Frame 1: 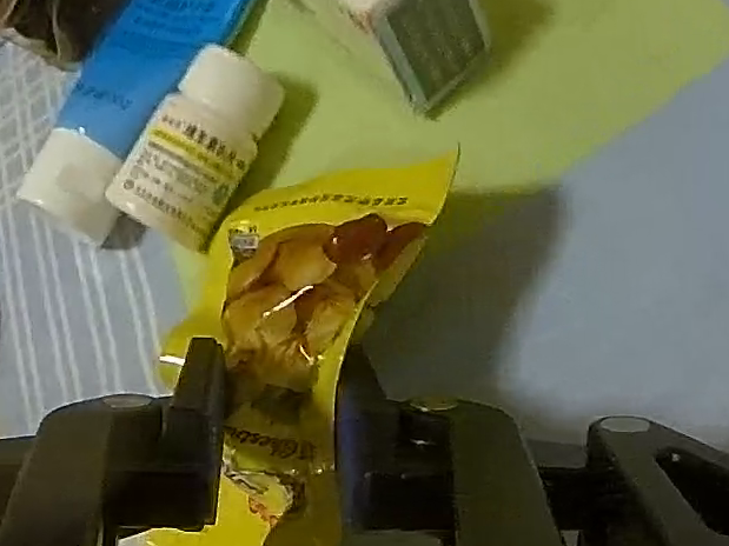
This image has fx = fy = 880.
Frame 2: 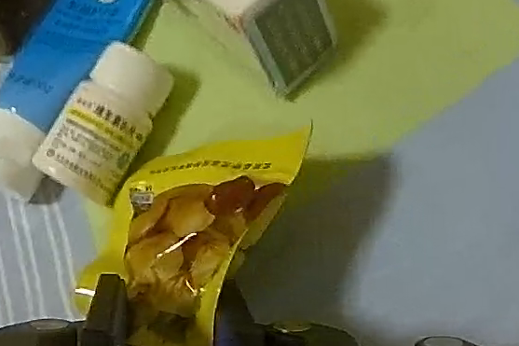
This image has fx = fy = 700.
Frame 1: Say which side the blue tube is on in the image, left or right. left
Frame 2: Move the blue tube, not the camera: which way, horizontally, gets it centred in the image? right
